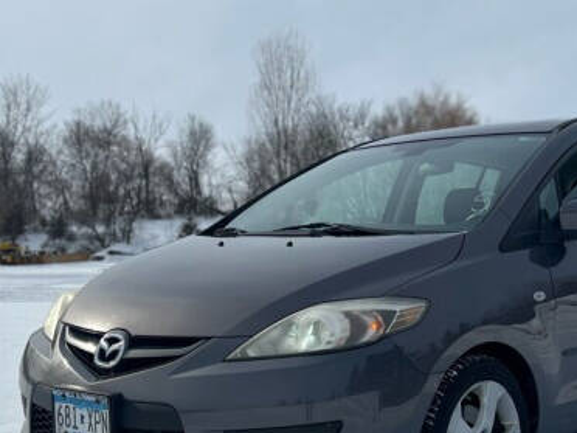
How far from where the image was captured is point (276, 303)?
114 inches

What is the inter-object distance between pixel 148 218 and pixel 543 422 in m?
62.8

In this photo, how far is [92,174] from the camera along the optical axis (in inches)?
2426

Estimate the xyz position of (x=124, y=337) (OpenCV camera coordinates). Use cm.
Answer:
(-54, 40, 301)

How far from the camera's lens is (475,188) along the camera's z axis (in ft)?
12.1

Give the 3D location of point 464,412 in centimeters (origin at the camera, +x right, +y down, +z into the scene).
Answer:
(62, 69, 310)

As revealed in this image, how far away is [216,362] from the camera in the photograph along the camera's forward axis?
2801mm

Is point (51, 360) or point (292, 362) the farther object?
point (51, 360)

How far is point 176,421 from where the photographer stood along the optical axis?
276 cm

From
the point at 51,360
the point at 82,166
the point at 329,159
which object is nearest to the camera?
the point at 51,360

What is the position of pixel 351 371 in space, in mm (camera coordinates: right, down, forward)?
(192, 476, 2726)

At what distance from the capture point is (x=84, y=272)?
2690cm

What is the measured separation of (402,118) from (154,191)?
22.9 m

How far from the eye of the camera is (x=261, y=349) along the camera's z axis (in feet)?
9.20

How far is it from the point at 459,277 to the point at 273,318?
2.29 feet

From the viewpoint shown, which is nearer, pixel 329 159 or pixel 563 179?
pixel 563 179

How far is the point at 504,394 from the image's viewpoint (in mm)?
3182

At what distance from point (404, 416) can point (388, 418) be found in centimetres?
7

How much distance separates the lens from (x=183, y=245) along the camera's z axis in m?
3.89

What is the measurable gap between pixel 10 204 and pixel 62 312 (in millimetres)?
53866

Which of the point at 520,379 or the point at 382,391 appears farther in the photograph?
the point at 520,379

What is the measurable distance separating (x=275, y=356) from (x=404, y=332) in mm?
424

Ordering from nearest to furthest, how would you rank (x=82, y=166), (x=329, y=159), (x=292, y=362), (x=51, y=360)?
(x=292, y=362) → (x=51, y=360) → (x=329, y=159) → (x=82, y=166)
